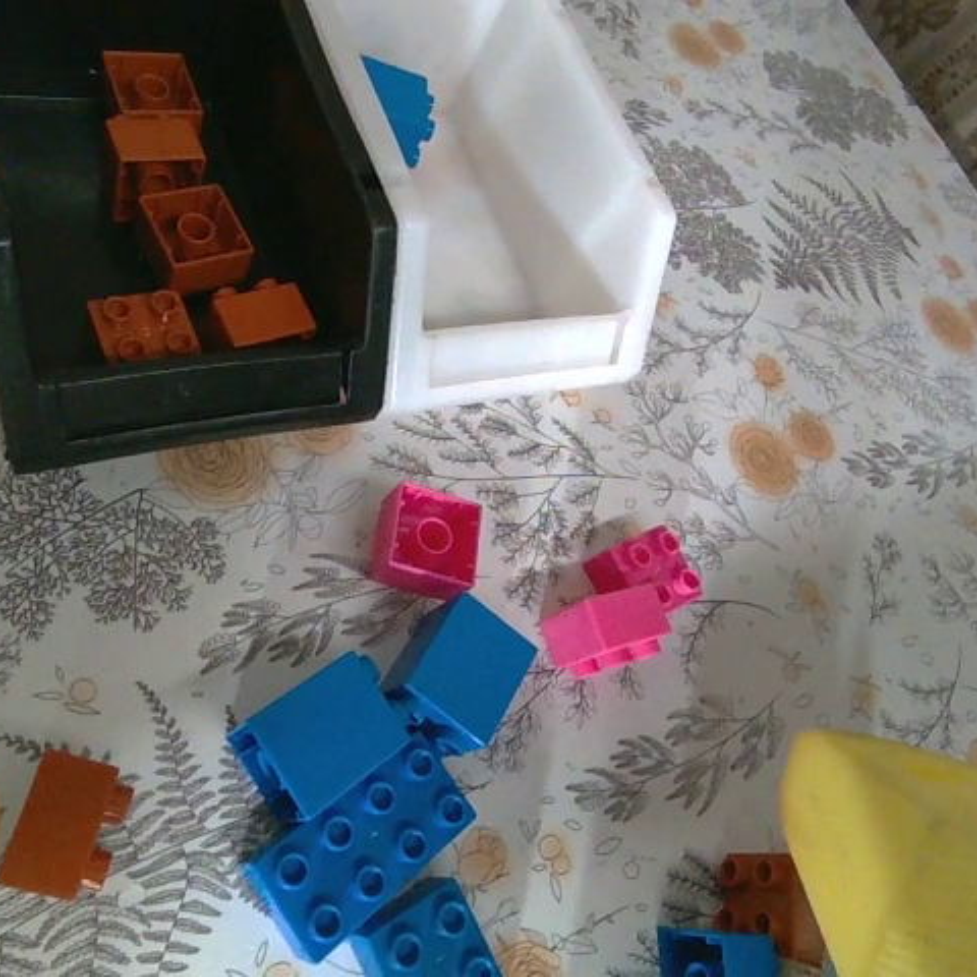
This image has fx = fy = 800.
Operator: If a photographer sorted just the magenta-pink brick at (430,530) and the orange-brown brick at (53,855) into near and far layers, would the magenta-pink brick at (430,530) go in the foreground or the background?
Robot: the background
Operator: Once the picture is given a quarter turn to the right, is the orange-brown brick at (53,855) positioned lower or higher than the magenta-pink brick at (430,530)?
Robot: higher
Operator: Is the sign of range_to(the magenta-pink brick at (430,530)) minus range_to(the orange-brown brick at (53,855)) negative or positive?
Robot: positive
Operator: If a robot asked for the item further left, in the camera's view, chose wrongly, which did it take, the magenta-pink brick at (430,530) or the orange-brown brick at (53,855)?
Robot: the magenta-pink brick
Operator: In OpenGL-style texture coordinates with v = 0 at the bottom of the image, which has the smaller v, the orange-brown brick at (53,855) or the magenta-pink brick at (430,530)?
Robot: the orange-brown brick
